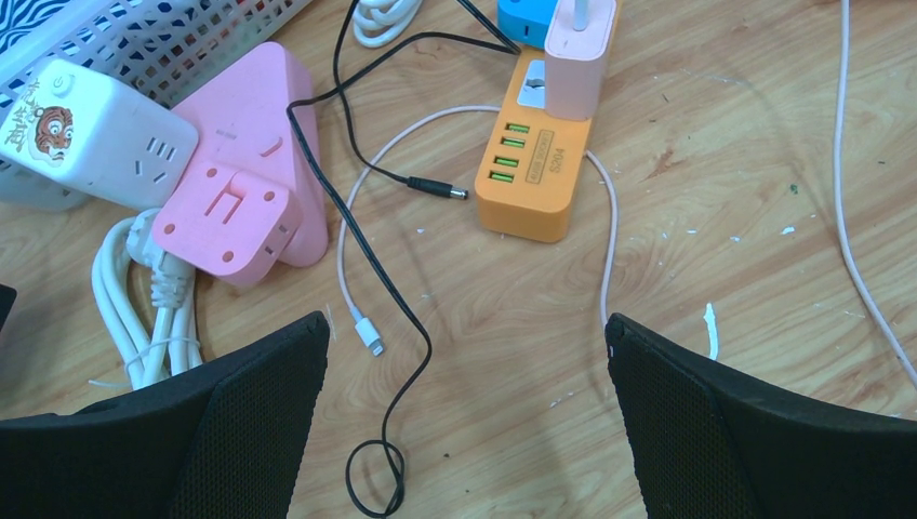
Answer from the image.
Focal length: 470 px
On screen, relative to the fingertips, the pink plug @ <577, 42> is higher.
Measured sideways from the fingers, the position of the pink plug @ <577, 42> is 4.8 cm to the right.
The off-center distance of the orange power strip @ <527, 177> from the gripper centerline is 2.9 cm to the right.
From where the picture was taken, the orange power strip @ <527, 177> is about 23.2 cm away.
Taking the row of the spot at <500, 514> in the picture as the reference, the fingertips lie above it.
